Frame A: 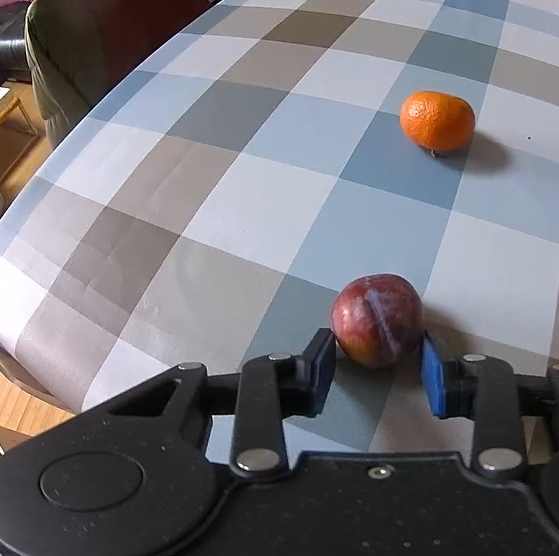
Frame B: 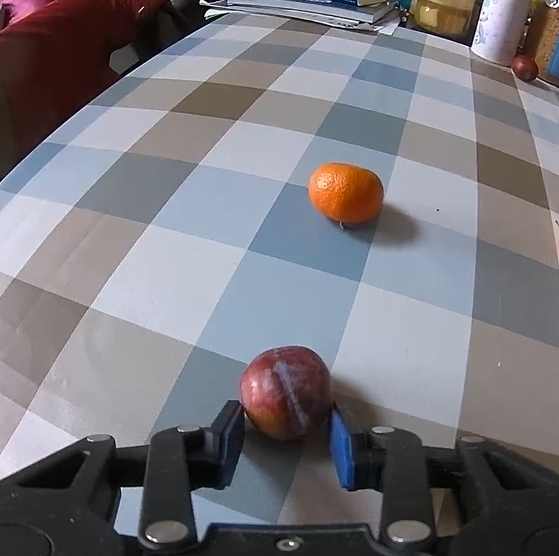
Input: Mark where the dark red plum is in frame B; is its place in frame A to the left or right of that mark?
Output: Right.
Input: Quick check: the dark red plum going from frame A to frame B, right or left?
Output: Left.
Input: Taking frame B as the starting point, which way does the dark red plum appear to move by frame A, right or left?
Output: Right.
